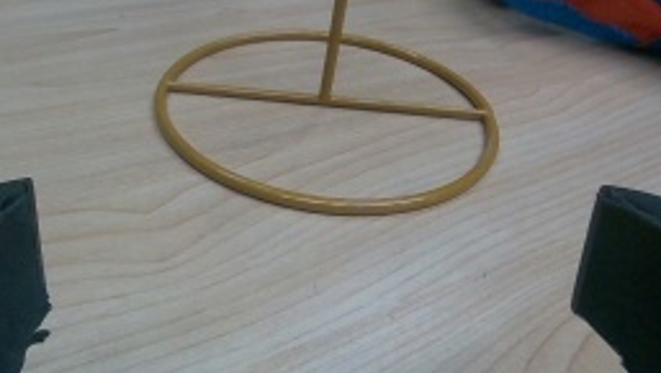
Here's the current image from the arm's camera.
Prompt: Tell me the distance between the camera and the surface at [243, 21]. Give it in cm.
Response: 34.2 cm.

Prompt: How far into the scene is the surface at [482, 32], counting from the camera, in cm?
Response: 37.4 cm.

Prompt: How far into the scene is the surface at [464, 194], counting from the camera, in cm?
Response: 23.0 cm.

